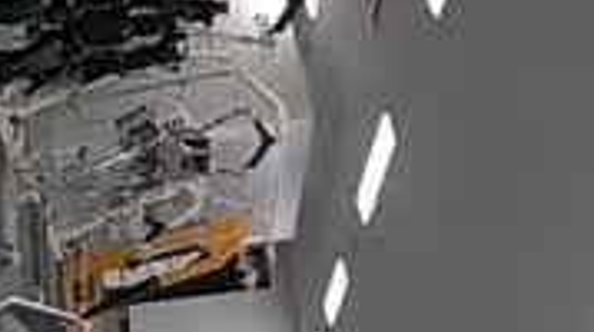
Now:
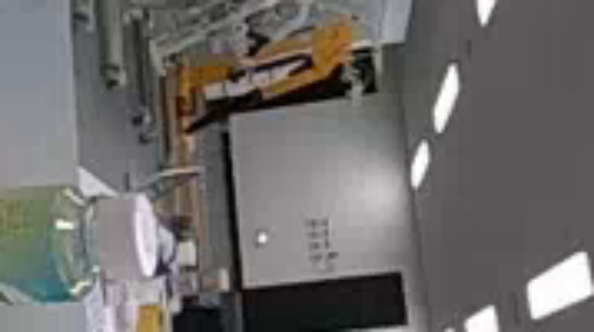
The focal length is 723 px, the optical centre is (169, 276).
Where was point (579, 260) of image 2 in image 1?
out of view
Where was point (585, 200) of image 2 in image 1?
out of view
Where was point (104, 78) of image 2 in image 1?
out of view
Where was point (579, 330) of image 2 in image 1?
out of view
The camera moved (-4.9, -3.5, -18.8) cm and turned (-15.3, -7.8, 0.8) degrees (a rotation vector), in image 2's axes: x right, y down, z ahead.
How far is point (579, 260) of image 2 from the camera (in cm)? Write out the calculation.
Same point in image 1: out of view, so can't triangulate
Depth ≈ 429.1 cm
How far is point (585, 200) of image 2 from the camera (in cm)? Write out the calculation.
Same point in image 1: out of view, so can't triangulate
Depth ≈ 412.6 cm
